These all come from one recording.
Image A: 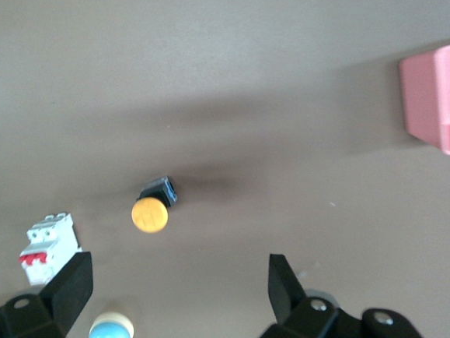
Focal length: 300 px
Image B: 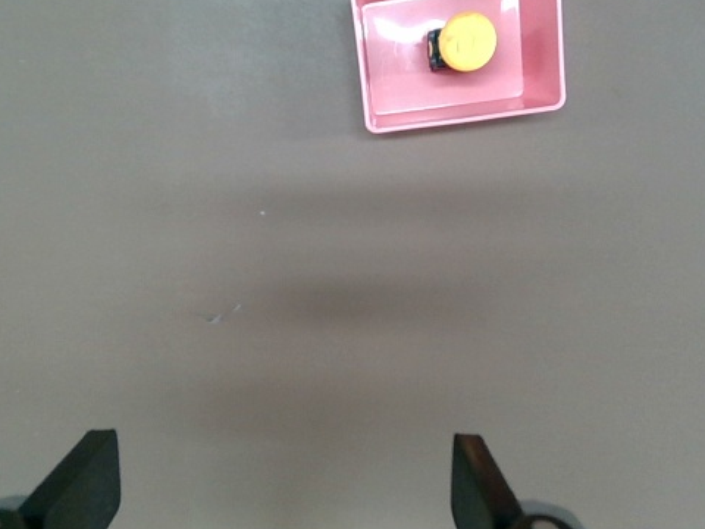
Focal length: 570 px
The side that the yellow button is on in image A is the left.
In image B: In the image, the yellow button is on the right.
